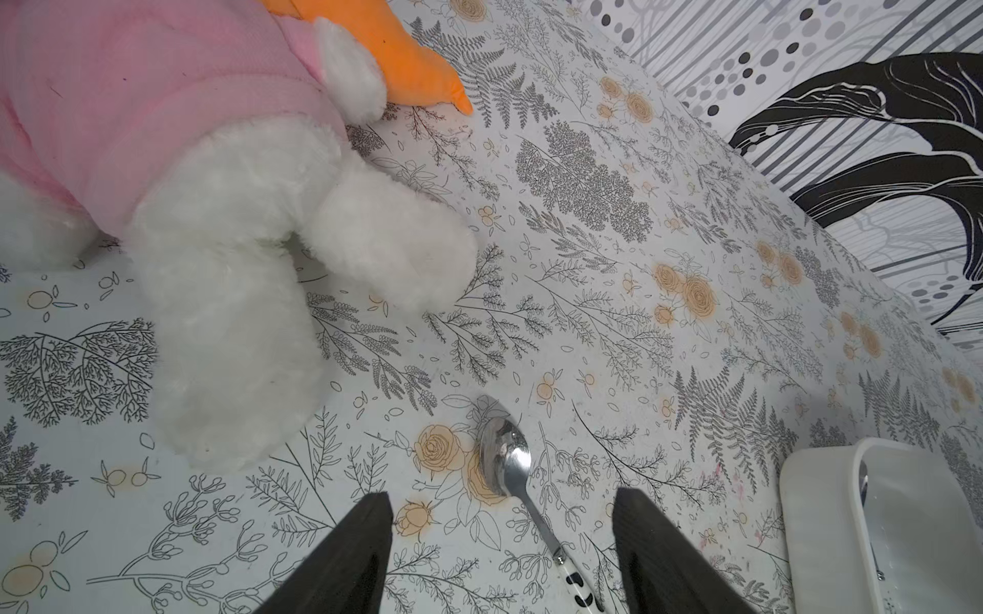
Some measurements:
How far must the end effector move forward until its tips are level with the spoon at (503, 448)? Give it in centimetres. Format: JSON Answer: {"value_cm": 9.6}
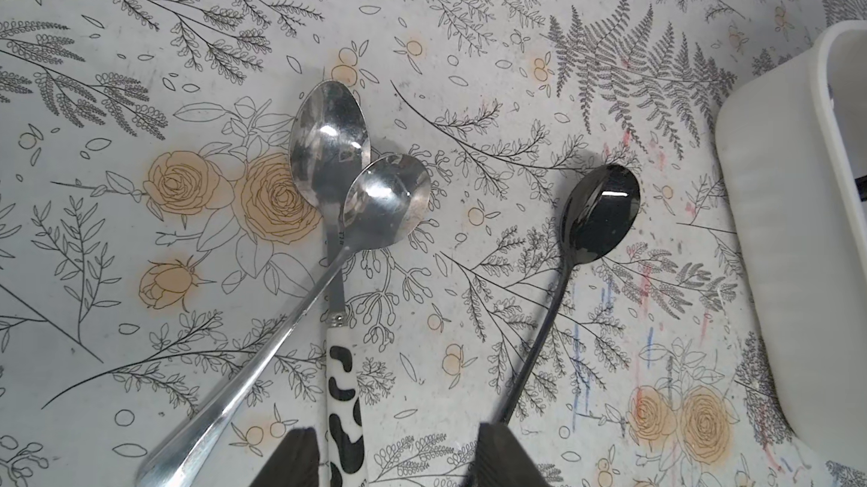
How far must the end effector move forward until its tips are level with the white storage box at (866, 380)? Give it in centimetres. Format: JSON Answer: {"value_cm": 8.1}
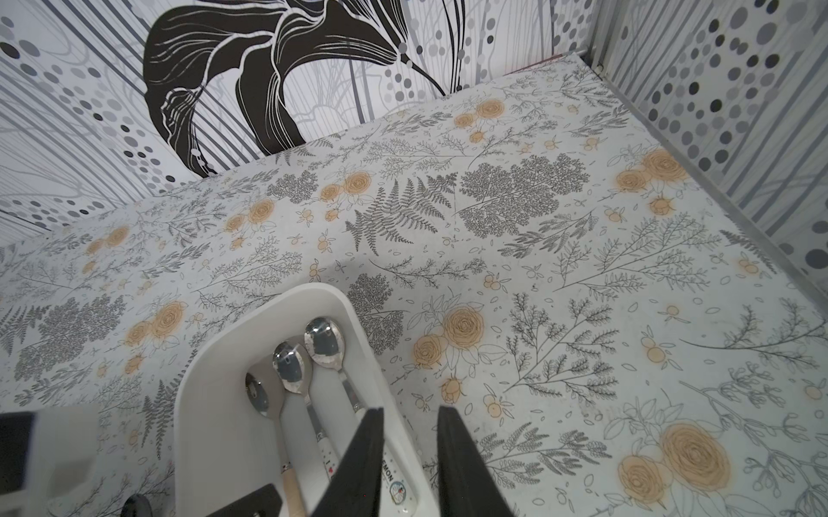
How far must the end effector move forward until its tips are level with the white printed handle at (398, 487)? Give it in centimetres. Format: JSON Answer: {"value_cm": 6.5}
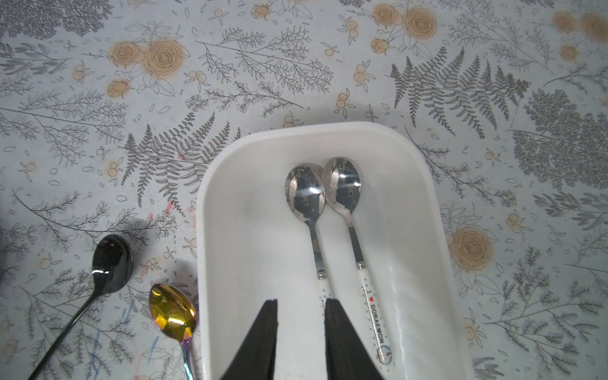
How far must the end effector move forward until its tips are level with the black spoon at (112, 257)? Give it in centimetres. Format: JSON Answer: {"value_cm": 7.0}
